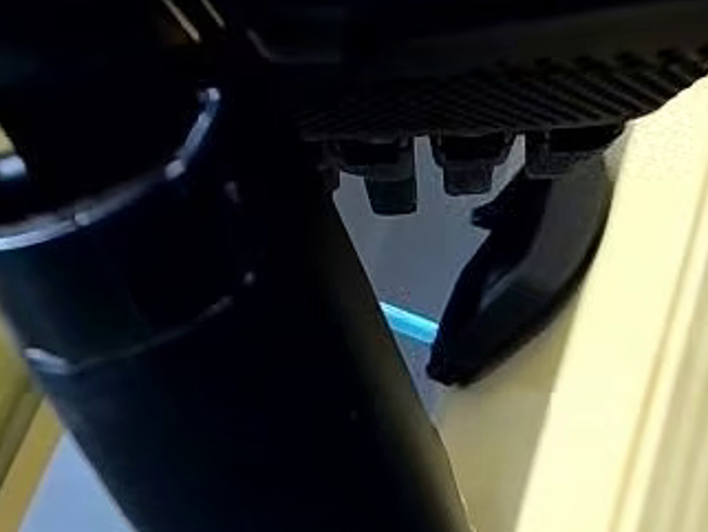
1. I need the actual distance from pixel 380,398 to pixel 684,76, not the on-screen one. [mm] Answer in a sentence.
Between pixel 380,398 and pixel 684,76, the distance is 42mm.
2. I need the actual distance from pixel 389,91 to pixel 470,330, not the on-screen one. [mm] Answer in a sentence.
Between pixel 389,91 and pixel 470,330, the distance is 472mm.
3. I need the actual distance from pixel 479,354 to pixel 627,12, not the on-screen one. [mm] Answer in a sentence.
Between pixel 479,354 and pixel 627,12, the distance is 485mm.
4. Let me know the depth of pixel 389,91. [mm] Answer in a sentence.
Pixel 389,91 is at a depth of 66mm.
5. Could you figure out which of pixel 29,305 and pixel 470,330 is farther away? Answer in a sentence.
For pixel 29,305 versus pixel 470,330, the deeper object is pixel 470,330.
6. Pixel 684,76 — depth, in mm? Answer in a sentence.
Along the camera's viewing axis, pixel 684,76 is 64mm out.
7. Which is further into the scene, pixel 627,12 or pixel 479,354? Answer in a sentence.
Measured from the camera, the farther of pixel 627,12 and pixel 479,354 is pixel 479,354.
